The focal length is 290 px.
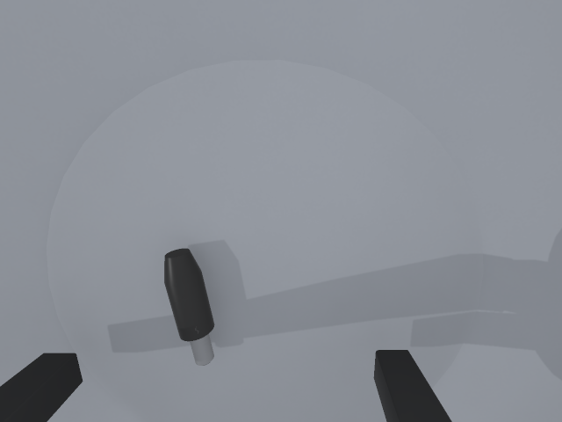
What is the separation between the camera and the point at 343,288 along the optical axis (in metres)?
0.086

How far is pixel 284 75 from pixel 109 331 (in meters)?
0.092

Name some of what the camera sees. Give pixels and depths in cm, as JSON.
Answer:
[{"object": "plate", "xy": [306, 202], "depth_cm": 8.0}, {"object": "plug", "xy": [190, 302], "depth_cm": 7.9}]

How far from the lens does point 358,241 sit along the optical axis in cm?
8.2

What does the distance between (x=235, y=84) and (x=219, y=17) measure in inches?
0.56

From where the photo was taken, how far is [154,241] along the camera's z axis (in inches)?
3.37

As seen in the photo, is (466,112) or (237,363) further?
(237,363)

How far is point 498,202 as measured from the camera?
7.5 centimetres

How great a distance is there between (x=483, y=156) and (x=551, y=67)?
0.023m

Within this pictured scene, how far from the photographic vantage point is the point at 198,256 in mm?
86

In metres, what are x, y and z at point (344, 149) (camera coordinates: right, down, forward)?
(0.017, -0.016, 0.076)

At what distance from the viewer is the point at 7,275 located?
88 mm

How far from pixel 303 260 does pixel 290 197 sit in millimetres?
19

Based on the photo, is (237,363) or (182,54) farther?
(237,363)

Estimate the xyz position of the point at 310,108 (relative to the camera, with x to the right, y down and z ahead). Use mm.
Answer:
(8, -26, 74)

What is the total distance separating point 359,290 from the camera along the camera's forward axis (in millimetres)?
86

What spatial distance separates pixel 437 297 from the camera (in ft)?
0.279
